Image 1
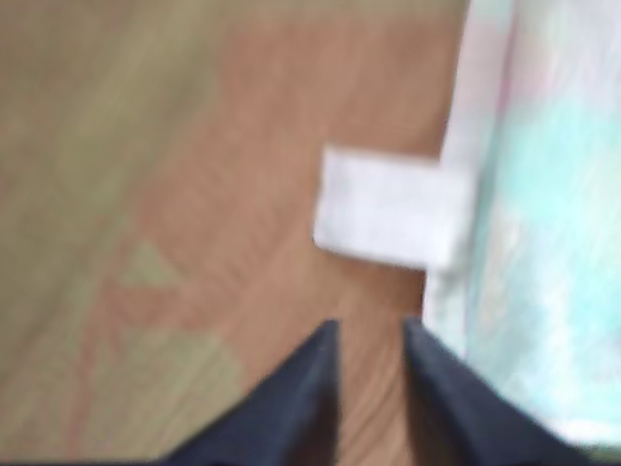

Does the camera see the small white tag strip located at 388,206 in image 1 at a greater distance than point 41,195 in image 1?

no

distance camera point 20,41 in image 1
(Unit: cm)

approx. 23.4 centimeters

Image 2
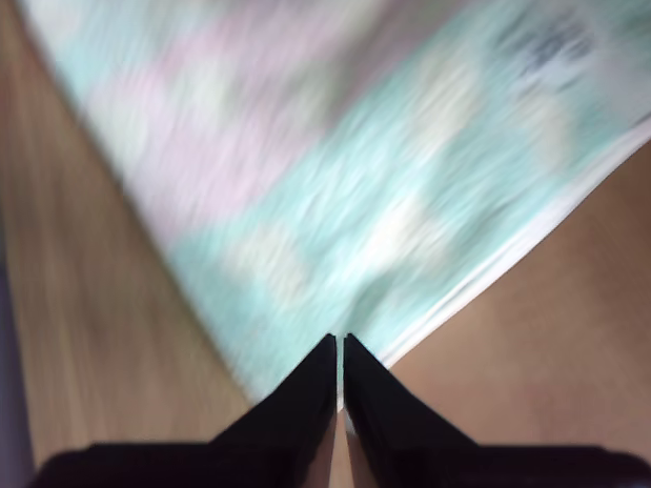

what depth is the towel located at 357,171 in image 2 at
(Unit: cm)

approx. 18.8 centimeters

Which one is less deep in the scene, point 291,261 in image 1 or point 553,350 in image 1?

point 553,350 in image 1

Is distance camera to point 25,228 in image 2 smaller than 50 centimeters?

yes

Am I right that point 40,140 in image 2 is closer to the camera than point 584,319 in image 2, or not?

no

